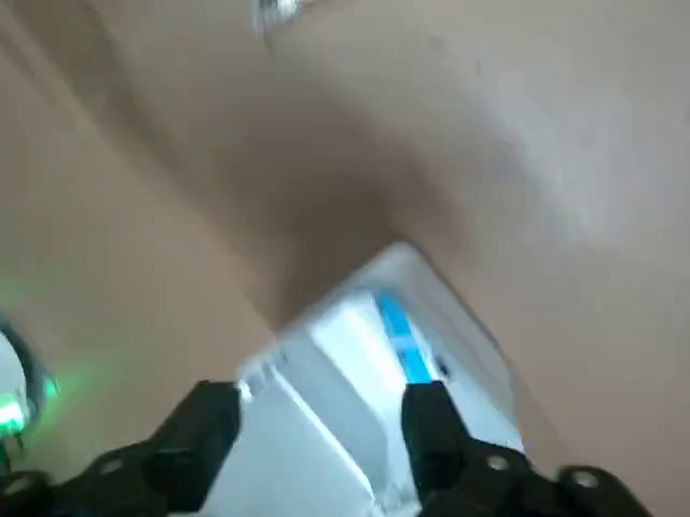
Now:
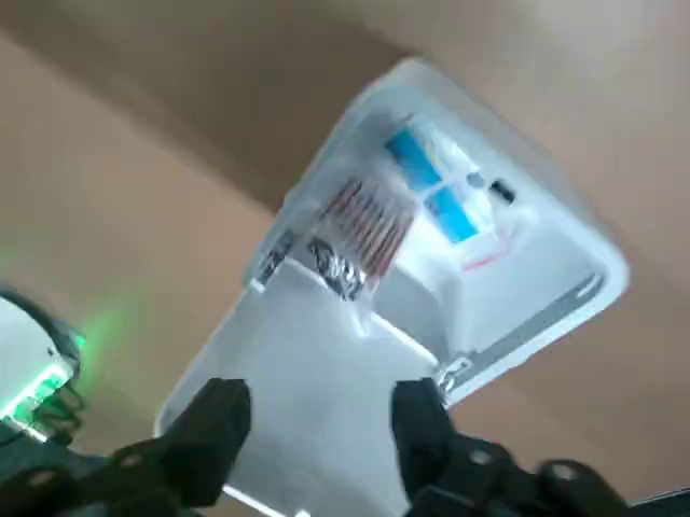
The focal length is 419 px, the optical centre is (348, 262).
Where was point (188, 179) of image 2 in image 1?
[208, 278]
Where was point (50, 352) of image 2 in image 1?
[17, 392]
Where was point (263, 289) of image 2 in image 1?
[250, 393]
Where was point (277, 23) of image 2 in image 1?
[315, 192]
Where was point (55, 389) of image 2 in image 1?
[5, 434]
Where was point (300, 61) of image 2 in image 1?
[324, 221]
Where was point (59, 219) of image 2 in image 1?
[85, 278]
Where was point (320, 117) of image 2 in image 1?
[328, 264]
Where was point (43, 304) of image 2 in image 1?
[33, 345]
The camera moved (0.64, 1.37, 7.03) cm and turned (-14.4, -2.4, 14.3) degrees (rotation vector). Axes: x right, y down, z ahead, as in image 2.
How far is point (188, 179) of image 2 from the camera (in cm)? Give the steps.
Match in image 1: (208, 278)
Lens distortion: small
Corrected for the turn = (208, 278) rotated by (14.4, 2.4, -14.3) degrees = (221, 205)
Disparity in x = 221 - 188 = 33 px
Pixels from centre = 221 - 348 = -127 px
Depth = (focal length * move right - pixels from centre * move ahead) / disparity = (419 * 0.64 - (-127) * 7.03) / 33 = (268.16 - (-892.81)) / 33 = 1160.97 / 33 = 35.2 cm
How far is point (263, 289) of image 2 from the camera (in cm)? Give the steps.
Match in image 1: (250, 393)
Lens distortion: small
Corrected for the turn = (250, 393) rotated by (14.4, 2.4, -14.3) degrees = (293, 301)
Disparity in x = 293 - 263 = 30 px
Pixels from centre = 293 - 348 = -55 px
Depth = (focal length * move right - pixels from centre * move ahead) / disparity = (419 * 0.64 - (-55) * 7.03) / 30 = (268.16 - (-386.65)) / 30 = 654.81 / 30 = 21.8 cm
